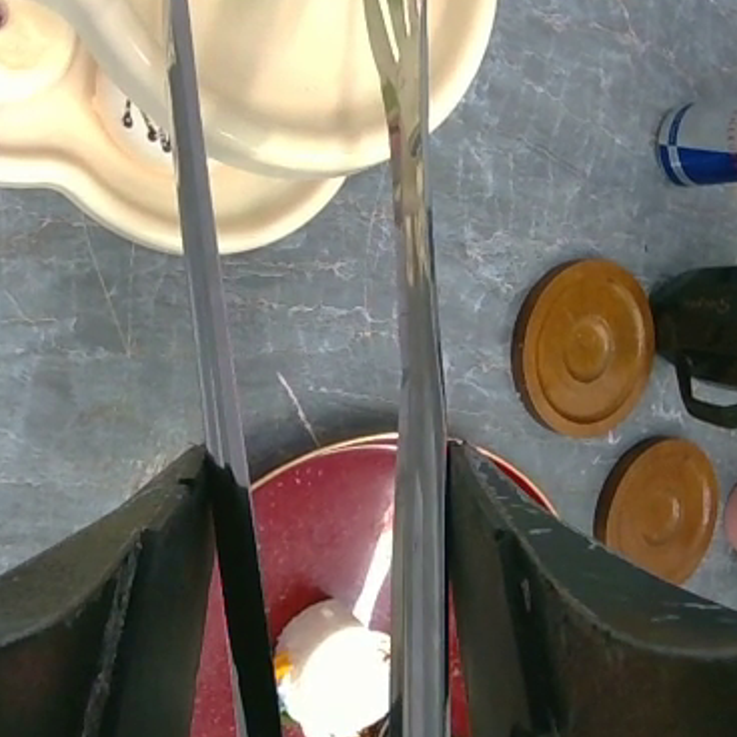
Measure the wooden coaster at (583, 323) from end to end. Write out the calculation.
Physical size ≈ 10.6 cm
Edge pixels: (583, 261), (583, 435)
Size in the image = 435 − 261 = 174 px
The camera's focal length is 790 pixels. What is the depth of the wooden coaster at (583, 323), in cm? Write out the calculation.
Distance = focal length × physical size / size in the image = 790 × 10.6 / 174 = 48.1 cm
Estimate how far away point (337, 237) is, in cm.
40.1
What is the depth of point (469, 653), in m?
0.121
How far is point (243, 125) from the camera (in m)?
0.216
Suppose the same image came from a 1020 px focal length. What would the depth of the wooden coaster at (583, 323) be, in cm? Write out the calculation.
Distance = focal length × physical size / size in the image = 1020 × 10.6 / 174 = 62.1 cm
